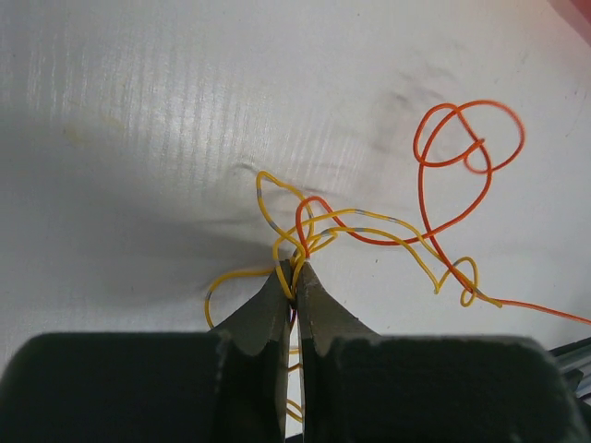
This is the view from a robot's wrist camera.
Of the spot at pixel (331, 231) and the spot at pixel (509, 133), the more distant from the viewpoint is the spot at pixel (509, 133).
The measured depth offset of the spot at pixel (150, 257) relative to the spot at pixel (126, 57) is two centimetres.
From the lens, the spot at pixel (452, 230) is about twenty-one centimetres away.
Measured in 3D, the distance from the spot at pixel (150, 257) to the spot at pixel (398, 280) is thirteen centimetres.
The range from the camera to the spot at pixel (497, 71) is nineteen centimetres.
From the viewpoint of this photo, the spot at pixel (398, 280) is twenty centimetres away.
